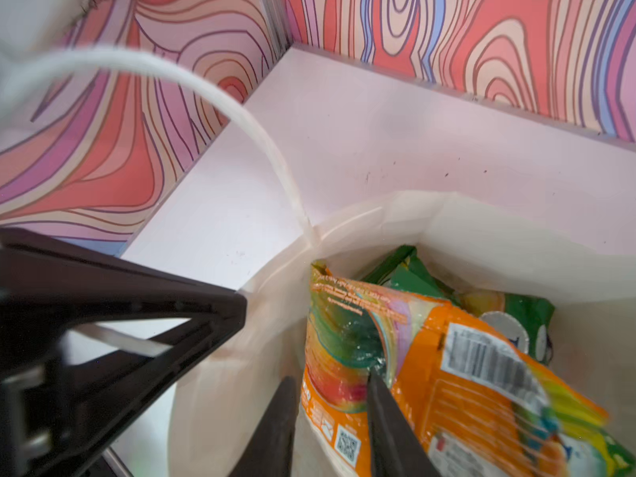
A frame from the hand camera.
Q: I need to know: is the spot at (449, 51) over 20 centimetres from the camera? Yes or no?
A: Yes
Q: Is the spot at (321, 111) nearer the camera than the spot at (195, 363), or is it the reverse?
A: The spot at (195, 363)
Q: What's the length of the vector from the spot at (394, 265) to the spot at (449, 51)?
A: 44.5 centimetres
